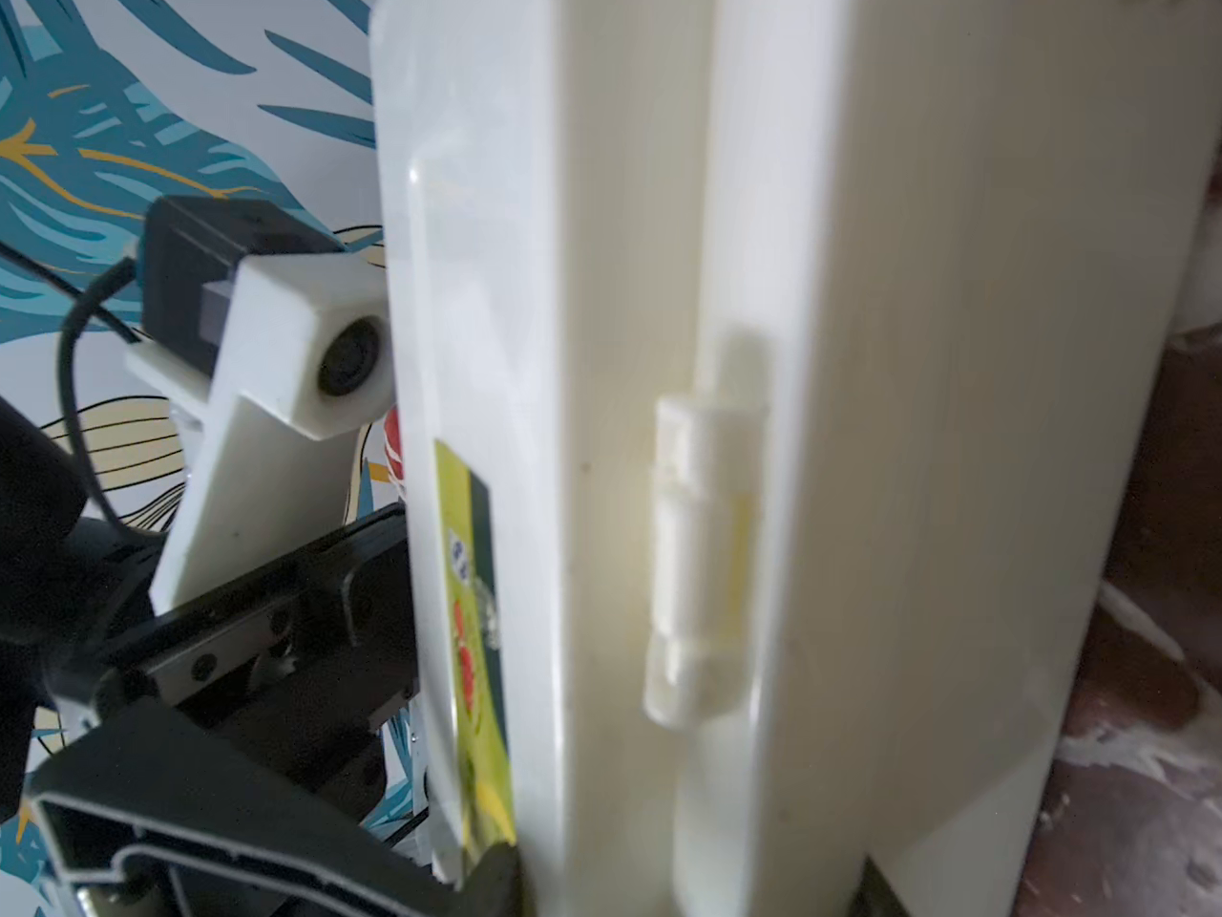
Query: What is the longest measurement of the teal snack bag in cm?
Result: I can't see the teal snack bag here.
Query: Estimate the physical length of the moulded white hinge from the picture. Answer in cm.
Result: The estimate for the length of the moulded white hinge is 3.1 centimetres.
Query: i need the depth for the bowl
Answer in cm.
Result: I can't answer that: there isn't a bowl in the photo.
